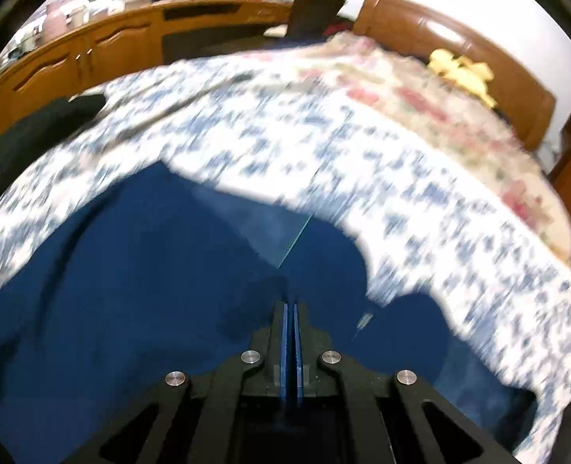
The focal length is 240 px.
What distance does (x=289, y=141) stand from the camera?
30.1 cm

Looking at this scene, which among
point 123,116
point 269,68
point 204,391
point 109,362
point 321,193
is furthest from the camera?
point 269,68

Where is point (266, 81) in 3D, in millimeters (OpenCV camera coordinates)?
(-39, -297, 410)

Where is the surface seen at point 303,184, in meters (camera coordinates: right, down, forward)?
(0.019, -0.050, 0.252)

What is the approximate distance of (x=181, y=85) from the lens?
0.404m

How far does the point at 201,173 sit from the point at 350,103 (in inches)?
14.12

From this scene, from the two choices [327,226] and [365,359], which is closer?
[365,359]

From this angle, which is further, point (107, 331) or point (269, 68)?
point (269, 68)

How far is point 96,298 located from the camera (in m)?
0.141

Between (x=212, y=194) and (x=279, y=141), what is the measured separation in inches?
4.92

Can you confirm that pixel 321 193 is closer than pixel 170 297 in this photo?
No

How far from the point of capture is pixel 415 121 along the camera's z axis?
0.473 meters

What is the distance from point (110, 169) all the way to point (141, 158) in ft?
0.151

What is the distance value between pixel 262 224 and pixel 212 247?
47mm

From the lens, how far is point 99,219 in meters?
0.179

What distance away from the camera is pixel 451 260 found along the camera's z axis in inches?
8.87

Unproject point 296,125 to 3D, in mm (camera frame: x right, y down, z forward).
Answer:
(15, -155, 330)

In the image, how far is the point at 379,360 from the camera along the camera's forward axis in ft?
0.477

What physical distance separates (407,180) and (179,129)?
323mm

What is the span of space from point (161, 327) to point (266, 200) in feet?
0.475

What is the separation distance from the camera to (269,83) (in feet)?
1.324

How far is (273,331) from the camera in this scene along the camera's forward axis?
0.298ft

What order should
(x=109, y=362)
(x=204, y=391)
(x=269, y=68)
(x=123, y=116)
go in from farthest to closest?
(x=269, y=68), (x=123, y=116), (x=109, y=362), (x=204, y=391)
